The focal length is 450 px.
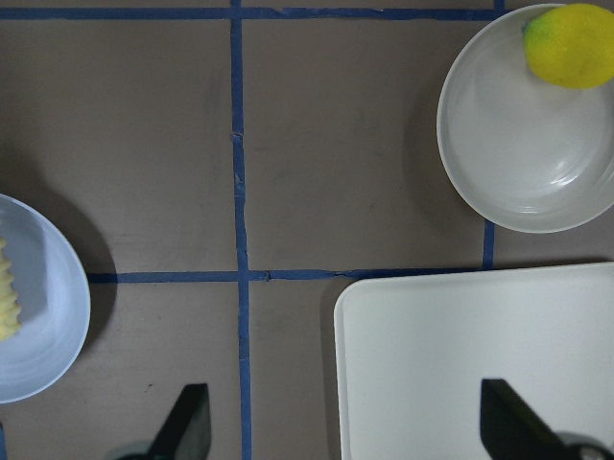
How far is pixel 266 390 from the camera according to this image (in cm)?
44.6

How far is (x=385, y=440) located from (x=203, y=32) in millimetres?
431

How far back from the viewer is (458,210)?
42.8 cm

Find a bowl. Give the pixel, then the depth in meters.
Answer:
(517, 145), 0.419 meters

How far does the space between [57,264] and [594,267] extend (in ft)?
1.691

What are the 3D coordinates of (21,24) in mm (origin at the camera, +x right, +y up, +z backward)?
(-254, 182, -391)

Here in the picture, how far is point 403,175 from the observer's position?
0.422m

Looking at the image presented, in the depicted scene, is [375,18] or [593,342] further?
[593,342]

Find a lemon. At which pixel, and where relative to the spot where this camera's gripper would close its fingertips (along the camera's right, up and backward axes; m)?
(574,43), offset (0.199, 0.206, -0.192)

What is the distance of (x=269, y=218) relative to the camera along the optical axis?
0.422 metres

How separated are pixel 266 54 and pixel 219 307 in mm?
240

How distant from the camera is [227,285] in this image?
43.0cm

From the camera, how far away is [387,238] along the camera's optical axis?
1.408ft

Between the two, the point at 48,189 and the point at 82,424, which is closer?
the point at 48,189

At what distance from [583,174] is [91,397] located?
52.5 cm

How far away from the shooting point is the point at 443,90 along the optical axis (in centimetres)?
38.6

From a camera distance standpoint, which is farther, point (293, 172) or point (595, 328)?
point (595, 328)

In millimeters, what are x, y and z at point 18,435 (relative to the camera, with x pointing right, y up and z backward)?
(-292, -207, -445)

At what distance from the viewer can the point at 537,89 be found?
1.346ft
